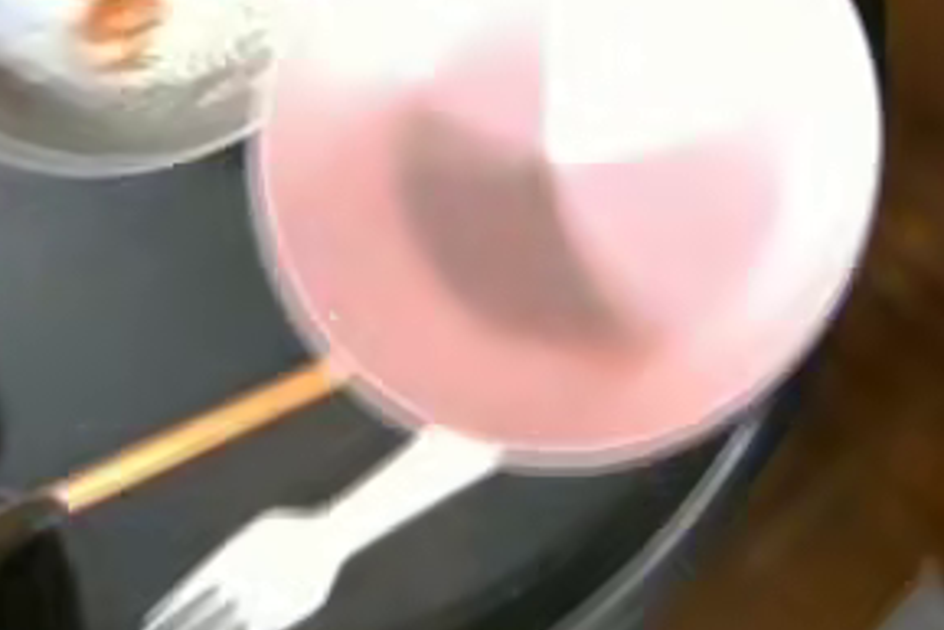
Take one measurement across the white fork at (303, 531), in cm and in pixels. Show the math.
Physical span ≈ 2.2 cm
Endpoints: (283, 506), (338, 575)
Span in pixels = √((338 − 283)² + (575 − 506)²) = 88 px
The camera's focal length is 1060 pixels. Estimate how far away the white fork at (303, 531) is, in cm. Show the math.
Distance = focal length × physical span / span in pixels = 1060 × 2.2 / 88 = 26.5 cm
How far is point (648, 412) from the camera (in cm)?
19.6
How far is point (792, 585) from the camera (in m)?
0.247
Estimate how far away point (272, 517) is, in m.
0.271
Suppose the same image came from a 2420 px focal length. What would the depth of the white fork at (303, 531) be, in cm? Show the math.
Distance = focal length × physical span / span in pixels = 2420 × 2.2 / 88 = 60.5 cm
